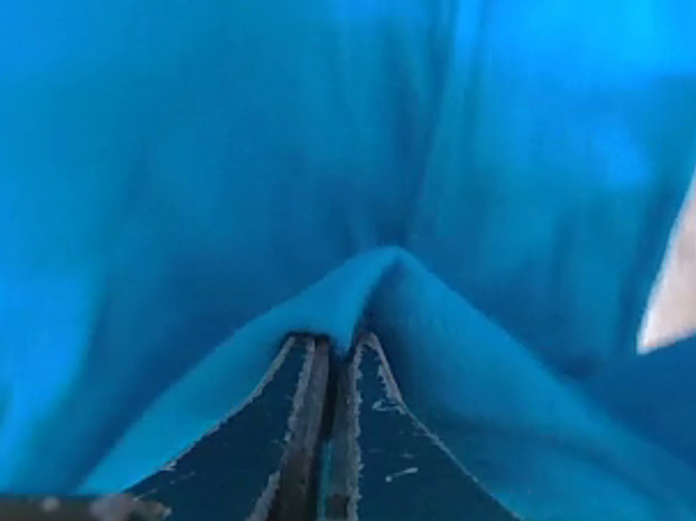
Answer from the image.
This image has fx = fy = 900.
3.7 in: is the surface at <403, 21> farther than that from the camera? Yes.
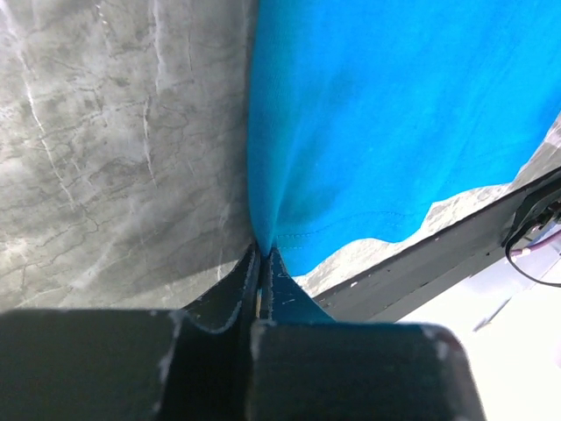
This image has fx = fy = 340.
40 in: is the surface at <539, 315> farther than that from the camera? No.
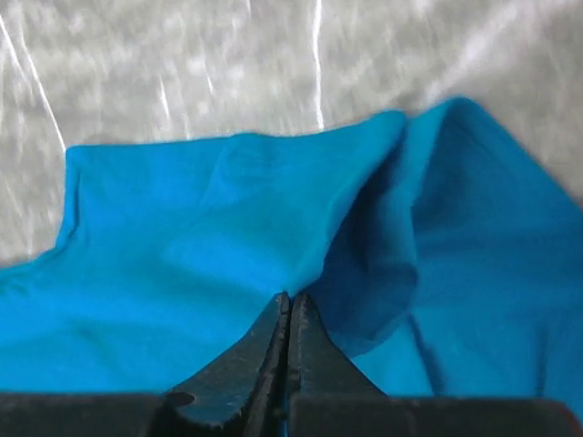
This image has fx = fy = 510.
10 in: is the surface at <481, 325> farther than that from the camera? No.
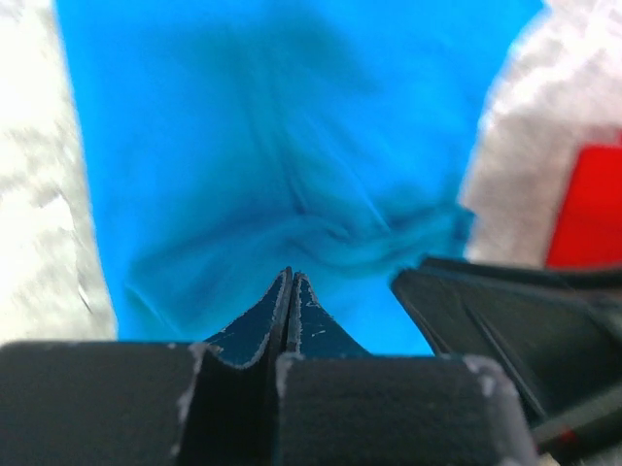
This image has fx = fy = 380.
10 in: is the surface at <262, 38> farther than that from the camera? No.
